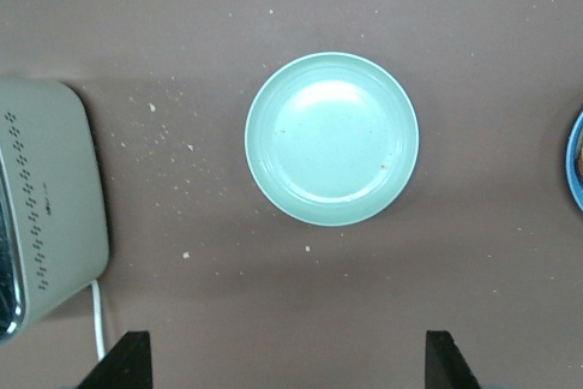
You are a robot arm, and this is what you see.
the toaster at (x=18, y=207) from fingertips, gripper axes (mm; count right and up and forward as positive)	[-252, 5, 238]
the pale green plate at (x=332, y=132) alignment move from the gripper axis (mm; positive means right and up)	[25, 66]
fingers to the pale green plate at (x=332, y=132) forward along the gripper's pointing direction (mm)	384
